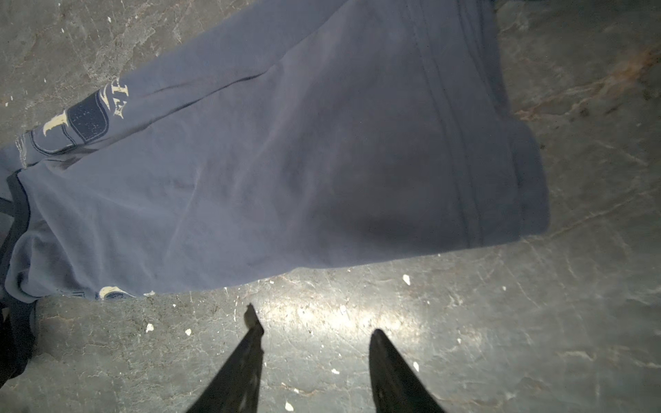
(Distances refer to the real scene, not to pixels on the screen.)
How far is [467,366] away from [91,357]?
0.387 m

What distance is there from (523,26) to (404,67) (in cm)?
6.3

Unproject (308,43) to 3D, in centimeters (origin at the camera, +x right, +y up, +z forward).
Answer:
(-0.7, 9.9, 15.1)

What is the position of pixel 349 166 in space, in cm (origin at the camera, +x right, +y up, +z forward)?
(1.9, 2.3, 14.3)

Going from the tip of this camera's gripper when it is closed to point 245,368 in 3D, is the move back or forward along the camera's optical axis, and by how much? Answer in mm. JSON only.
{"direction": "back", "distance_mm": 27}

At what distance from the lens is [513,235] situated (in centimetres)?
13.0

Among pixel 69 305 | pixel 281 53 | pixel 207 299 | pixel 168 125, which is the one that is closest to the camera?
pixel 281 53

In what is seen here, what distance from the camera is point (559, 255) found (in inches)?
5.04

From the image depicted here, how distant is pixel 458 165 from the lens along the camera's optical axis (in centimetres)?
13.3

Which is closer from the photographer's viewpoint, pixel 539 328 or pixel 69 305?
pixel 539 328

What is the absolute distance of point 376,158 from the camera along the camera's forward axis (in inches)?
5.50

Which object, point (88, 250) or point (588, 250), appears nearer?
point (588, 250)

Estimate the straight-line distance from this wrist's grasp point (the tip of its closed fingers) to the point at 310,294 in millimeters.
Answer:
82

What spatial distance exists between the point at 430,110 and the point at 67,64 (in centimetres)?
35.0

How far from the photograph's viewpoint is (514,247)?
0.134 metres

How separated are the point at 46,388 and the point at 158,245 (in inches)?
12.47

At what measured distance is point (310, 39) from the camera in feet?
0.495

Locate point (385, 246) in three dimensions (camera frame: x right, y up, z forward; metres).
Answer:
(0.041, -0.024, 0.143)

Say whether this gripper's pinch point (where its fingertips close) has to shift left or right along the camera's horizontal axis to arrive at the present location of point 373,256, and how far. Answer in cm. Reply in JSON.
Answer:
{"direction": "right", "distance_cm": 3.5}

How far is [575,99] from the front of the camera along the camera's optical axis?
4.75 inches

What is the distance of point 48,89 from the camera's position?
0.824 feet

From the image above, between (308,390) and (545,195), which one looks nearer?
(545,195)

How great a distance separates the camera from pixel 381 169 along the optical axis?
0.458 feet

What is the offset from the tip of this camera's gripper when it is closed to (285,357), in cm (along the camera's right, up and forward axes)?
(-2.6, -6.4, 9.3)

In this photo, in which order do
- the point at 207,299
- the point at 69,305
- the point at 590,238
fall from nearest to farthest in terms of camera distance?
the point at 590,238 → the point at 207,299 → the point at 69,305

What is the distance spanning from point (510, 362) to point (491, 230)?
0.078m

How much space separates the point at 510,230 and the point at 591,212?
0.126ft
